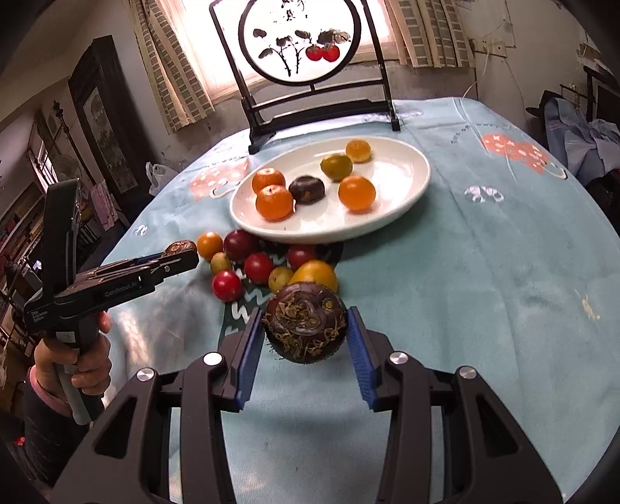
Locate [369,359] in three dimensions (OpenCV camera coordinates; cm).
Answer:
(2.3, 3.9, 7.9)

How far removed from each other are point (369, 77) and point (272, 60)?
2.195ft

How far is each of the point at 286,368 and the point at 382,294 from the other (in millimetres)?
96

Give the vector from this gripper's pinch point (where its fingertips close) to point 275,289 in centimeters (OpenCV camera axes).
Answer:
(-2.8, -0.6, 7.3)

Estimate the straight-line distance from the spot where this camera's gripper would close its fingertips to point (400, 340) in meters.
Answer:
0.074

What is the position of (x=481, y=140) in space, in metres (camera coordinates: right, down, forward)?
(0.301, -0.194, 0.296)

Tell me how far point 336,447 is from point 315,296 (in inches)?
3.96

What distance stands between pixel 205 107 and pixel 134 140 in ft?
2.133

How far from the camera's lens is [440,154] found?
0.300 metres

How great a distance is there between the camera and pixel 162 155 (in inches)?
54.81

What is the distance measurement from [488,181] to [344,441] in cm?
30.9

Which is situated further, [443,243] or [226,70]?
[226,70]

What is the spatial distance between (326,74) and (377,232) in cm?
42.9

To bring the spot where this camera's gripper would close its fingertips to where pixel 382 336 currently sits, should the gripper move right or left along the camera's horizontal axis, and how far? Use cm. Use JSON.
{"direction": "right", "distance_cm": 3.1}

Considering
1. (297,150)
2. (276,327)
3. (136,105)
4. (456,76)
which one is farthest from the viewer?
(136,105)

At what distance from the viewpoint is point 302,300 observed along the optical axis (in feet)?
0.374

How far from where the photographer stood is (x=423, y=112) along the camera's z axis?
1.539 ft

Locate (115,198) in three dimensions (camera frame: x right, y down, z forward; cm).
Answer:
(-160.9, -46.4, 148.7)

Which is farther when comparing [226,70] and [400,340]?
[226,70]

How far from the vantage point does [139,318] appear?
0.247 metres

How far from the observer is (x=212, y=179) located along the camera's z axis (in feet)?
1.556

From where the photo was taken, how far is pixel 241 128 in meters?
1.188

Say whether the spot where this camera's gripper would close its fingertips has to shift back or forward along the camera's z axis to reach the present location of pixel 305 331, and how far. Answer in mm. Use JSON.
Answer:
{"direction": "back", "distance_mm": 24}

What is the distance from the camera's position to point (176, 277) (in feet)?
0.935

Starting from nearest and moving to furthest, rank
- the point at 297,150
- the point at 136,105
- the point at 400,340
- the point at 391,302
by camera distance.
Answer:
1. the point at 400,340
2. the point at 391,302
3. the point at 297,150
4. the point at 136,105

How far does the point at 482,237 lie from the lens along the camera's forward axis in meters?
0.186

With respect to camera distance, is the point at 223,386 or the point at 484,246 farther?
the point at 484,246
